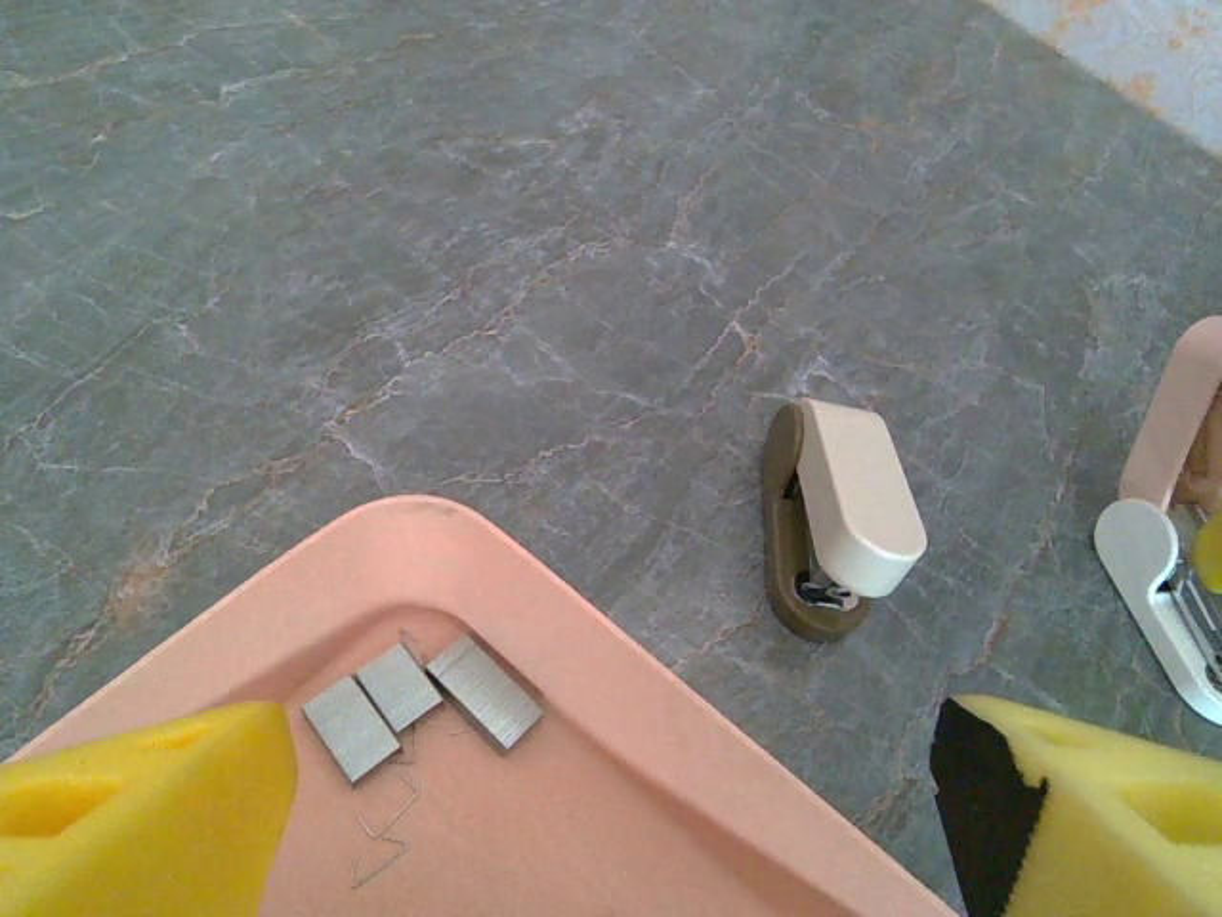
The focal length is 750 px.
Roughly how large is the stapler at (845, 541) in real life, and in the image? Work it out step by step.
True size ≈ 6.1 cm
Opposite edges: (840, 406), (849, 631)
Size in pixels = √((849 − 840)² + (631 − 406)²) = 225 px
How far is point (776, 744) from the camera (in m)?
0.184
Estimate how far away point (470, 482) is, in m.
0.210
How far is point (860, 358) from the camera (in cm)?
26.9
